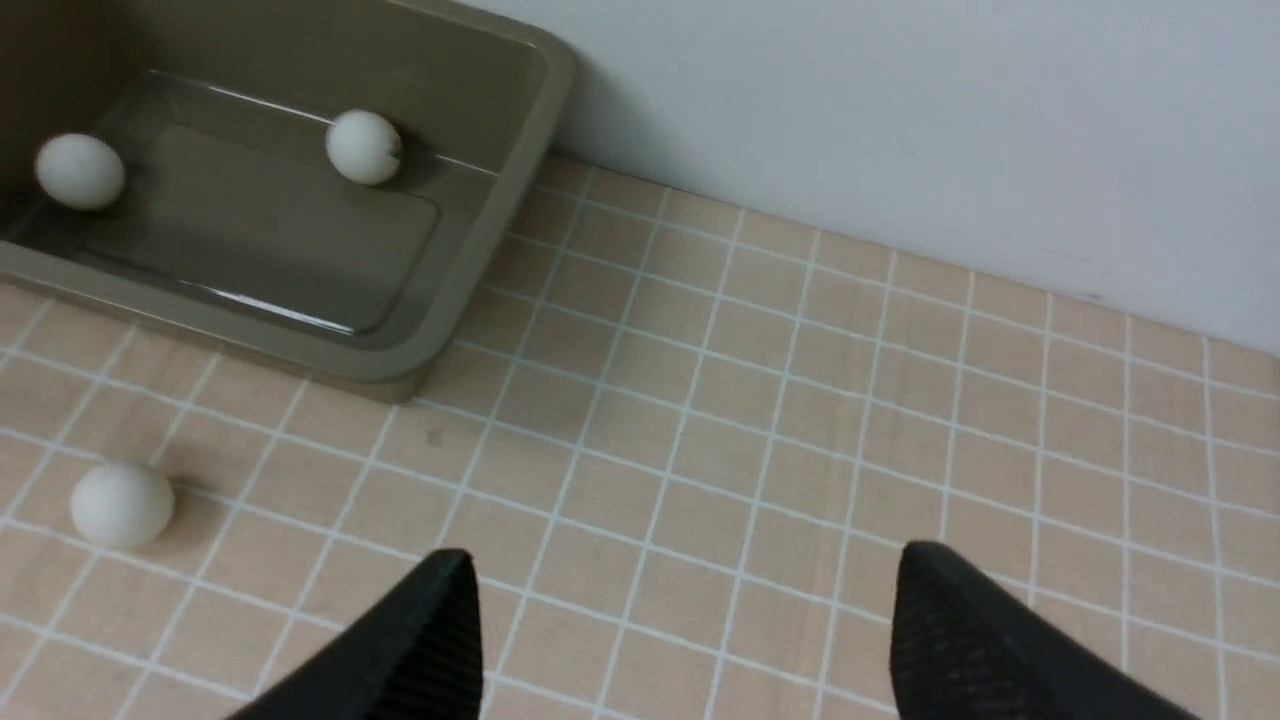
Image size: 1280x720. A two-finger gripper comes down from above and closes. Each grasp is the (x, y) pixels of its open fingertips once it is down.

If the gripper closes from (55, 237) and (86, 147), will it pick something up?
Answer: Yes

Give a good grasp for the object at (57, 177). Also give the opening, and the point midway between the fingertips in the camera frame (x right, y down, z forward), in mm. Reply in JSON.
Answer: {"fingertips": [[37, 214], [148, 166]], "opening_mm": 61, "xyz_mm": [-311, -103, 502]}

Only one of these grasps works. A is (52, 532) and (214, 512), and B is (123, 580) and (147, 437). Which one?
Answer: A

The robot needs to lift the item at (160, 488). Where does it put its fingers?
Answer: [[51, 511], [218, 512]]

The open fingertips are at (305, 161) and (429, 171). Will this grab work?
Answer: Yes

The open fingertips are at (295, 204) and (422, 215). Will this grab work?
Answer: No

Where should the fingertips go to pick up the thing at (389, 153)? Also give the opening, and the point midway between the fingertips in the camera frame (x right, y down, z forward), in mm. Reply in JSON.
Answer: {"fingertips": [[313, 161], [421, 171]], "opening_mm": 61, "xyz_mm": [-170, -123, 531]}

